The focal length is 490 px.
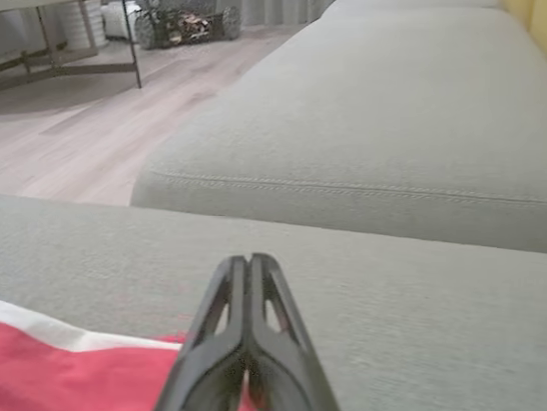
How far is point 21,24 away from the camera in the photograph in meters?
2.629

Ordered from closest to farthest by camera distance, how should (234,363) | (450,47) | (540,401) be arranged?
1. (234,363)
2. (540,401)
3. (450,47)

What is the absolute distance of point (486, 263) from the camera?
0.314m

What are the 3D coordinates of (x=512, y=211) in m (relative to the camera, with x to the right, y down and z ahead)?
(0.225, 0.006, 0.478)

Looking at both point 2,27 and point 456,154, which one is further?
point 2,27

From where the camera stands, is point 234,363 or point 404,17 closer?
point 234,363

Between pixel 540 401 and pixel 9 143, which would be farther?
pixel 9 143

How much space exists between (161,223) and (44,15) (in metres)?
2.903

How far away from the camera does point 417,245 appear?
34.2 centimetres

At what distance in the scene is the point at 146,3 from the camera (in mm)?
3163

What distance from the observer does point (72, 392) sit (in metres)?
0.172

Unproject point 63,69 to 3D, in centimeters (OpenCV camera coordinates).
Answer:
(-103.9, -67.1, 240.6)

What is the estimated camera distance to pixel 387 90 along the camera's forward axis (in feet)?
2.245

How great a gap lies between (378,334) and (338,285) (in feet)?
0.164

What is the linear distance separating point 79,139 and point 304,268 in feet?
5.214

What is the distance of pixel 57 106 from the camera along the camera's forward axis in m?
2.105

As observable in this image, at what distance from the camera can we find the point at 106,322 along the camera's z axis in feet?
0.884

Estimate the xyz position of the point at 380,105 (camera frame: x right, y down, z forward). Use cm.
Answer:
(13.3, -12.4, 63.2)

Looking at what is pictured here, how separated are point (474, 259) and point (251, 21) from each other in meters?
3.689

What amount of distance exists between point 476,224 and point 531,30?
1018 millimetres

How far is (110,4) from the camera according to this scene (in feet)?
11.086

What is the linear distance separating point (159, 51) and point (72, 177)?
192.7 centimetres

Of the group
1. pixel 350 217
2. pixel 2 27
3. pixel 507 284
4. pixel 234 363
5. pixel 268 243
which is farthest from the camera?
pixel 2 27
